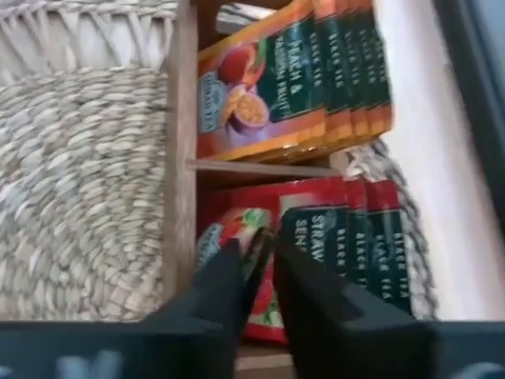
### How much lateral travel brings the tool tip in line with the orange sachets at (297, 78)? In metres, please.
Should be 0.020 m to the right.

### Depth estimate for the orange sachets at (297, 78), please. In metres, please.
0.143 m or so.

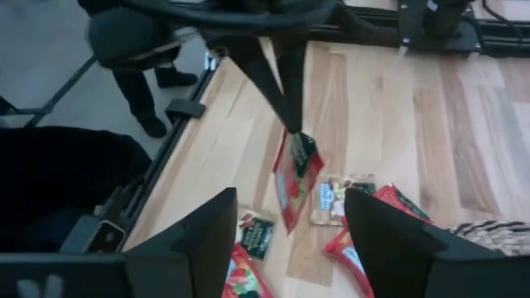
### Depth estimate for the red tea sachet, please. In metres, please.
0.175 m or so.

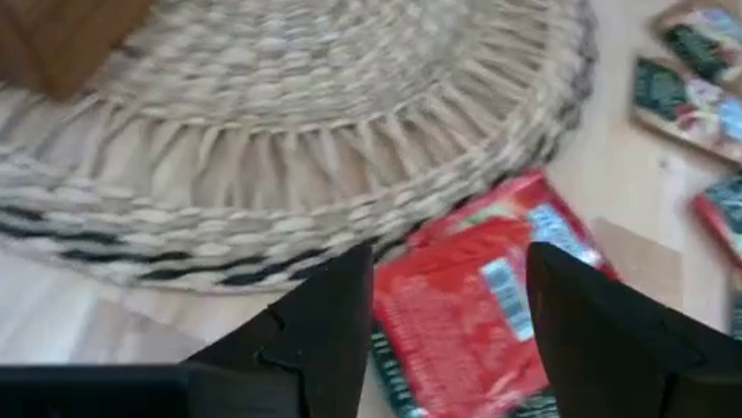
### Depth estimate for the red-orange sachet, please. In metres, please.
0.189 m or so.

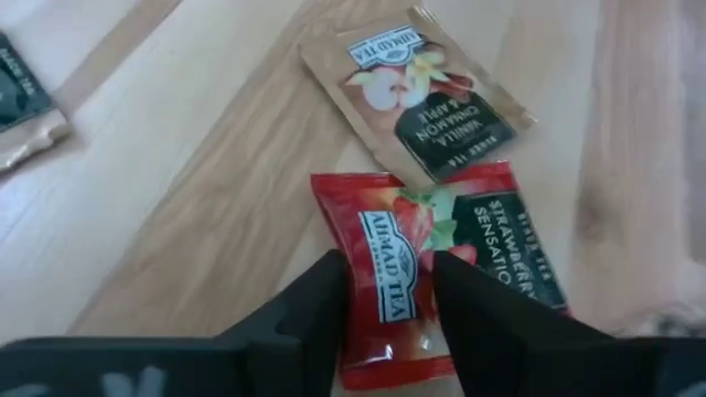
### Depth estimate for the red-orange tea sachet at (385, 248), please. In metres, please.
0.100 m or so.

